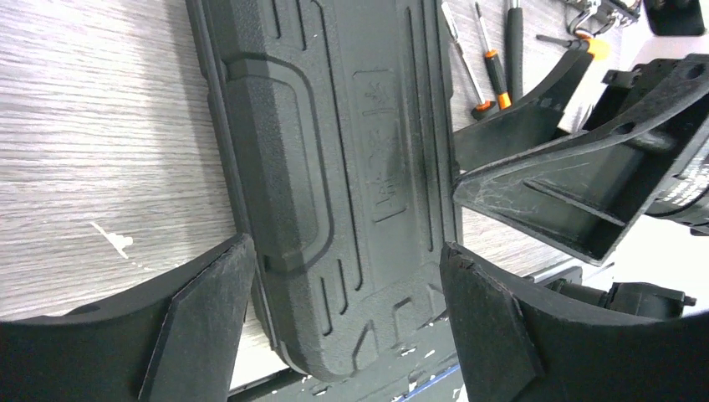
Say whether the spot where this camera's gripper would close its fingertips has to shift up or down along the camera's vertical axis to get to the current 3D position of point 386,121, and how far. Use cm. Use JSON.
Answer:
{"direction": "up", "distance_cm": 6.2}

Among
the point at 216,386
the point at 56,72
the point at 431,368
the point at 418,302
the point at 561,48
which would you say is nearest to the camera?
the point at 216,386

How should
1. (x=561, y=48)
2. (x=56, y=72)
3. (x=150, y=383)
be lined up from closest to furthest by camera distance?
(x=150, y=383) < (x=56, y=72) < (x=561, y=48)

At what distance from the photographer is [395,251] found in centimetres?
20.9

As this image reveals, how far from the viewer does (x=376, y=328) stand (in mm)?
205

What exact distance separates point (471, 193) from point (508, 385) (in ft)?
0.37

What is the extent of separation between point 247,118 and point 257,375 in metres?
0.17

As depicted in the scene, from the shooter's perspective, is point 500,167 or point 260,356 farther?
point 260,356

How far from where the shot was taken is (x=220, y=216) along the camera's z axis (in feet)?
0.69

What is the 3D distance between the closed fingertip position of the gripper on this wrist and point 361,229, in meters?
0.04

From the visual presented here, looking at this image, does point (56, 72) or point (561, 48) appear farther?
point (561, 48)

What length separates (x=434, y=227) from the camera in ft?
0.76

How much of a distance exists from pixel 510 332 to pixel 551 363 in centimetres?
1.7

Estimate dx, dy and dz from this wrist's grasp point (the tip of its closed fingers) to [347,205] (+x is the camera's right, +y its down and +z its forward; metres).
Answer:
(0.000, -0.016, 0.035)

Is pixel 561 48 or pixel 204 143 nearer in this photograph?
pixel 204 143

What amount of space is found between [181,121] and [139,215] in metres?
0.05

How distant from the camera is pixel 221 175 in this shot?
20.8cm

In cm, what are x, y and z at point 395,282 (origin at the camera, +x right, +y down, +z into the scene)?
(2.4, 4.7, 21.1)

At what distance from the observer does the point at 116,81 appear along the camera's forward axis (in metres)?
0.17

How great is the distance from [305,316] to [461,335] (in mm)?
82

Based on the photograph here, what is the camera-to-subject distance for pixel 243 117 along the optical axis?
15.5cm

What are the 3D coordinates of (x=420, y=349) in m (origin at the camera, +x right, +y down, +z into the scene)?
(0.063, 0.141, 0.343)

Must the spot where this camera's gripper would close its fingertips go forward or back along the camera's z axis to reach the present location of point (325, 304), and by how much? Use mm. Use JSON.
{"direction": "forward", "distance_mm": 31}

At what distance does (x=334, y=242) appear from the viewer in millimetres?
181

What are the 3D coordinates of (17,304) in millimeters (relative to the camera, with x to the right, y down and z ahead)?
(-148, 45, 156)

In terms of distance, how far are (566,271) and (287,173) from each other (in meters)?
0.54

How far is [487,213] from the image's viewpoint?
18.7 cm
